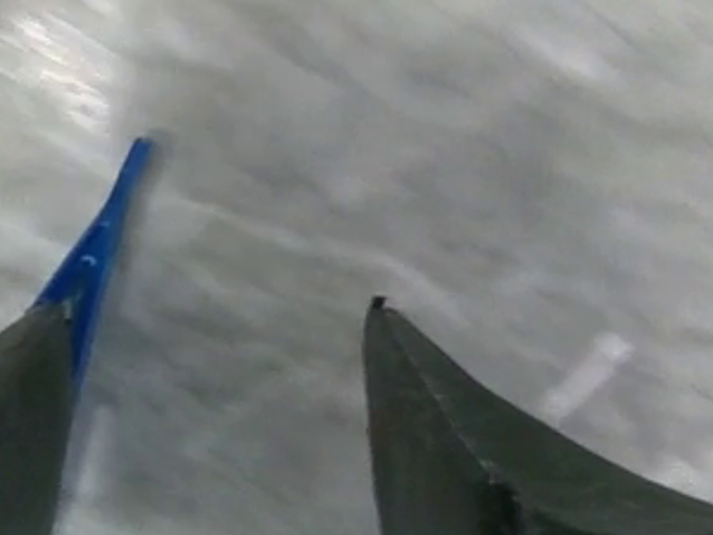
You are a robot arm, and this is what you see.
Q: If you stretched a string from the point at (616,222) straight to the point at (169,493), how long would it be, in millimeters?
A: Looks like 87 mm.
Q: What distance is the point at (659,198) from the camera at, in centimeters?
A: Estimated at 14.7 cm.
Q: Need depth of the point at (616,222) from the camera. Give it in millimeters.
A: It's 148 mm away.
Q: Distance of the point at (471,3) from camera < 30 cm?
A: Yes.
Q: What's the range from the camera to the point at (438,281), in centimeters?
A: The depth is 15.1 cm.
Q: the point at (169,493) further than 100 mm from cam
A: Yes.
